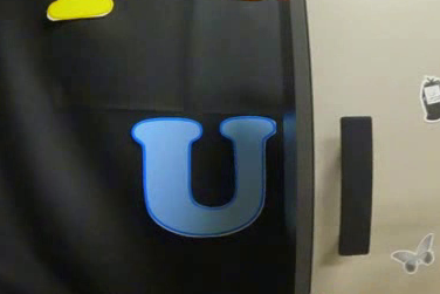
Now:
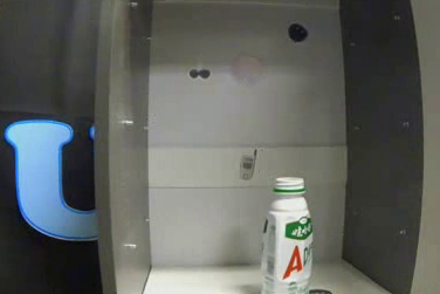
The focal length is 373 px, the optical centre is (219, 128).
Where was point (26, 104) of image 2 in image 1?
[153, 102]
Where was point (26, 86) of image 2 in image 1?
[151, 84]
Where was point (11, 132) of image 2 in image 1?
[137, 131]
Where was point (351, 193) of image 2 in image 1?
out of view
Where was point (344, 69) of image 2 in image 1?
out of view
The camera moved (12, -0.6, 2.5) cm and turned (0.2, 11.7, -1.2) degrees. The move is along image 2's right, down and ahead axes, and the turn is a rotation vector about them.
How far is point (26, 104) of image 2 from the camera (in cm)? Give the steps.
Match in image 1: (153, 102)
Lens distortion: too large to triangulate
Depth: about 75.3 cm
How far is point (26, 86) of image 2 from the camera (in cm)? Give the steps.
Match in image 1: (151, 84)
Lens distortion: too large to triangulate
Depth: about 75.4 cm
